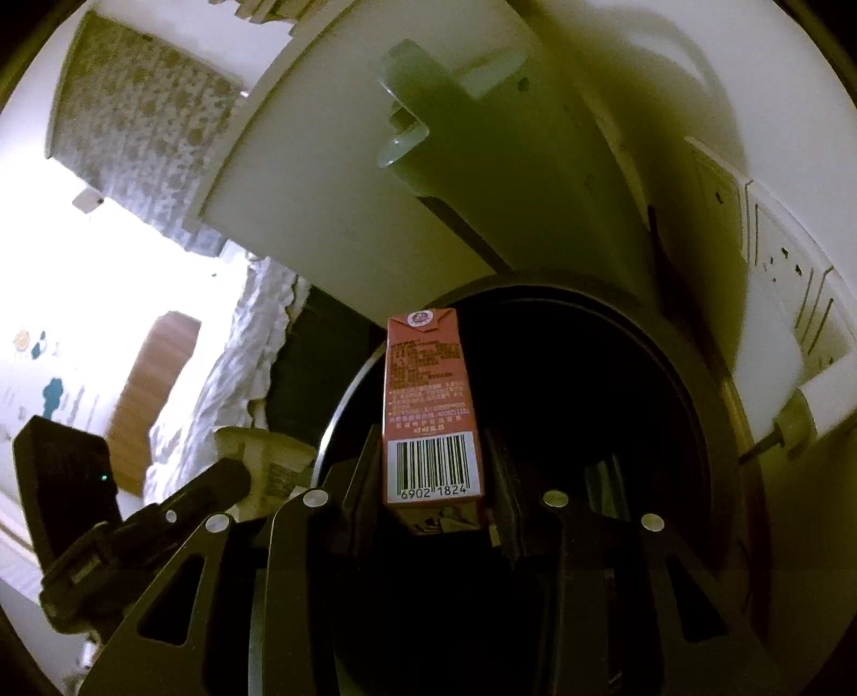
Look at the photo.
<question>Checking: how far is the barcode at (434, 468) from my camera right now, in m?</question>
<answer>Looks like 0.101 m.</answer>
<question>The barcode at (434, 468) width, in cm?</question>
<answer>The barcode at (434, 468): about 2.8 cm.</answer>
